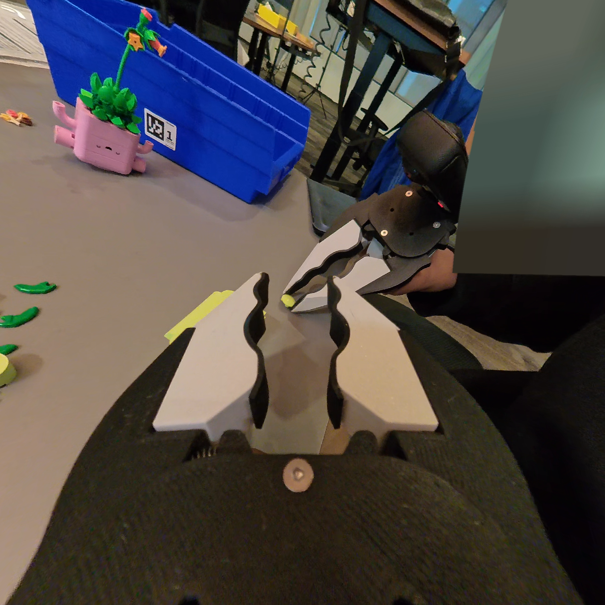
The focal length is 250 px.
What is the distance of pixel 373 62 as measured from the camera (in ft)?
4.058

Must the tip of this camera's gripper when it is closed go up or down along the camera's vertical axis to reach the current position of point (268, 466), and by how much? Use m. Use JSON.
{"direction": "down", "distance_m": 0.048}

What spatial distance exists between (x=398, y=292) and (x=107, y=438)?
24.9 cm

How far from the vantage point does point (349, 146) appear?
2.231 m

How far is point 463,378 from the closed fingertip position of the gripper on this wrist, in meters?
0.207

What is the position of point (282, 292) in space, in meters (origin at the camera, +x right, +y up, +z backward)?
(-0.022, 0.011, -0.275)

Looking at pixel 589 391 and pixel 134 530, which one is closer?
pixel 134 530

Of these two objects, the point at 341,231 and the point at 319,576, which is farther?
the point at 341,231

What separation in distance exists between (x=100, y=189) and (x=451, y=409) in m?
0.336

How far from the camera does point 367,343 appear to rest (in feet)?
0.287

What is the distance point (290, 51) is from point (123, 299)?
464.0 centimetres

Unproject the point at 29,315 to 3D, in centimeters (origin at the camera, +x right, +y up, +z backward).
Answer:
(-17.0, -0.8, -15.8)

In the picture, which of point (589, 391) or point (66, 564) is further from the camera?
point (589, 391)

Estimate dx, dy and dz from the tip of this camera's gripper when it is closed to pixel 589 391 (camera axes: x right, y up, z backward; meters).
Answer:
(0.178, -0.070, -0.005)

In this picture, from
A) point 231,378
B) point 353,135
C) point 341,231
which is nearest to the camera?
point 231,378

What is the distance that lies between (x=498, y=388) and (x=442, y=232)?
5.82 inches

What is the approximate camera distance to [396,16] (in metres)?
1.089

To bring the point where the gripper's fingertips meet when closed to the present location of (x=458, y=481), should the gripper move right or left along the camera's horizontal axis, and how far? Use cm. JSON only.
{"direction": "right", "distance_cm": 3.3}

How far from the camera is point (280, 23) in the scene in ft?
10.062

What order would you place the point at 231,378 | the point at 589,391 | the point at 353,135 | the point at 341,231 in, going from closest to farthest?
the point at 231,378 < the point at 589,391 < the point at 341,231 < the point at 353,135

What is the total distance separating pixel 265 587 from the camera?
0.124 ft

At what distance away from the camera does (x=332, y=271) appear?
11.41 inches

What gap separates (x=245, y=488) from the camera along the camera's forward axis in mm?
48

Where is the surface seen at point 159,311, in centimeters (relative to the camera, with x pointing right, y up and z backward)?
(-11.3, -0.7, -20.0)

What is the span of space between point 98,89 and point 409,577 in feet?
1.170

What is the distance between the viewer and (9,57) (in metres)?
0.326

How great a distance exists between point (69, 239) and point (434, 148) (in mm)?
273
